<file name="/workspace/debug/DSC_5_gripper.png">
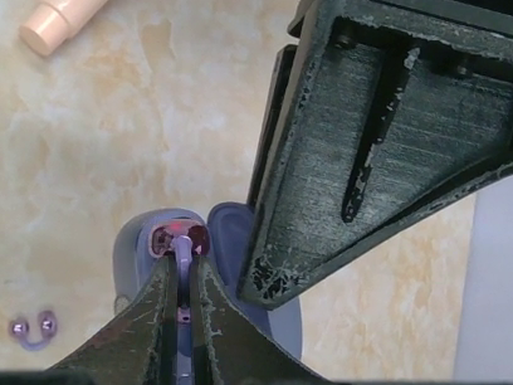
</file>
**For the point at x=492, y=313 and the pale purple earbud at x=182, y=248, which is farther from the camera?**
point at x=492, y=313

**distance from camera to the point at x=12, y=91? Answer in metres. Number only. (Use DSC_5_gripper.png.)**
0.337

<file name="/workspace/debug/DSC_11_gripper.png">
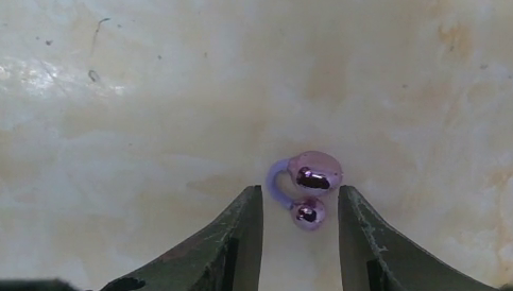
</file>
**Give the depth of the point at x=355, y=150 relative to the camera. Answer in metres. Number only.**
0.168

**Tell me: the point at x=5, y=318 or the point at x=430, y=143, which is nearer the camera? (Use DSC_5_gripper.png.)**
point at x=430, y=143

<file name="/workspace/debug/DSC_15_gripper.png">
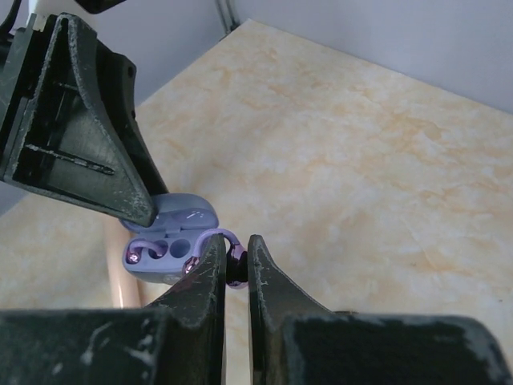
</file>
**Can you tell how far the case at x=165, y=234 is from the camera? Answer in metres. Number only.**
0.209

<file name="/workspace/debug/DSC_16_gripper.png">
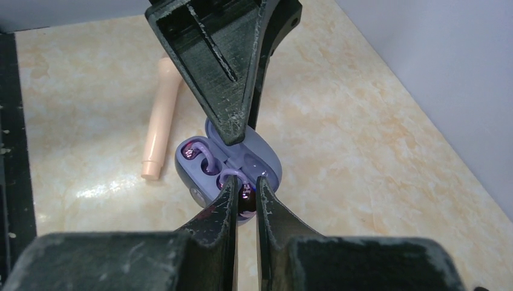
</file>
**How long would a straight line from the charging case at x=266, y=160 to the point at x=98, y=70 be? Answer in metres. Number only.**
0.456

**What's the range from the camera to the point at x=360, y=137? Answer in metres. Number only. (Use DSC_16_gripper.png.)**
0.494

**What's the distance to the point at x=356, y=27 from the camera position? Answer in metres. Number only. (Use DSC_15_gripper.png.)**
0.570

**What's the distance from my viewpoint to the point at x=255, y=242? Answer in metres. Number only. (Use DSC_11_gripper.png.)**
0.127

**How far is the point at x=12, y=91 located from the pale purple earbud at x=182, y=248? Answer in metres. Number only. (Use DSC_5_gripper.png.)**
0.250

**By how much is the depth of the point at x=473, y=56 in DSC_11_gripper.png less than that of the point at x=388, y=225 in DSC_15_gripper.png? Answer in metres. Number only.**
0.270

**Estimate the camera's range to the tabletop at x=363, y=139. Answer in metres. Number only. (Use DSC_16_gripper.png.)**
0.493

